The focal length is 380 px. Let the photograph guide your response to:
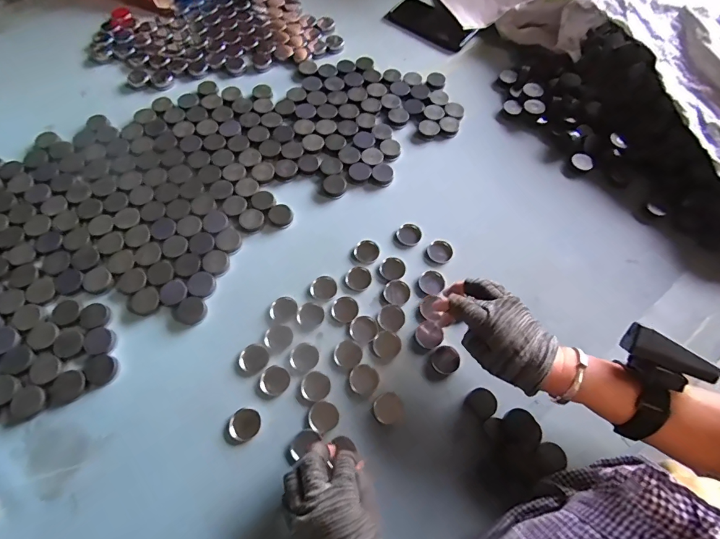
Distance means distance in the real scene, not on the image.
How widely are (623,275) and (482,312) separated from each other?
0.904 ft

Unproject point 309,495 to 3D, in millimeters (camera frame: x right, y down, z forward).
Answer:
(-46, 208, 348)

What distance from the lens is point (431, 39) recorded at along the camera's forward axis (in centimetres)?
72.8

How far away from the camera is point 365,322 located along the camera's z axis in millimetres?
479

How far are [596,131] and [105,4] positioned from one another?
91.7 centimetres

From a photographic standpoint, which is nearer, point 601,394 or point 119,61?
point 601,394

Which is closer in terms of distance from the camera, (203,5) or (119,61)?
(119,61)

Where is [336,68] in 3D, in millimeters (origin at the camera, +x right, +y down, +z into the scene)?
(-42, -353, 661)

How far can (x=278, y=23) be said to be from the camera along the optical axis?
0.736 metres

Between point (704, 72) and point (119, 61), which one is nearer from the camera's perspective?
point (704, 72)

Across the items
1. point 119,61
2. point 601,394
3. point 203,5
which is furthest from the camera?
point 203,5

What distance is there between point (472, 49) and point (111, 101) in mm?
637

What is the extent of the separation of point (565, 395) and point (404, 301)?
8.02 inches

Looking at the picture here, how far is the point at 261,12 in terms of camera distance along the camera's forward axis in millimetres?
739

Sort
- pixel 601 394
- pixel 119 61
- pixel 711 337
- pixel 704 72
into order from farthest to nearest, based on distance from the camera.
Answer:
pixel 119 61
pixel 704 72
pixel 711 337
pixel 601 394

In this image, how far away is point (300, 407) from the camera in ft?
1.443

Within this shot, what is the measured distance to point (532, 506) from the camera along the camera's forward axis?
37.5 centimetres

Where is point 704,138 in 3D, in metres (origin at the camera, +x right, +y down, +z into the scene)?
(0.482, -0.184, 0.529)

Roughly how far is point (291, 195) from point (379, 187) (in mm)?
133

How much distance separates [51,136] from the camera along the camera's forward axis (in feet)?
1.910

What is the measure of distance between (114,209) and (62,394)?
0.248 metres

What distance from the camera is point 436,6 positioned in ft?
2.489

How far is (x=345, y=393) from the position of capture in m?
0.439
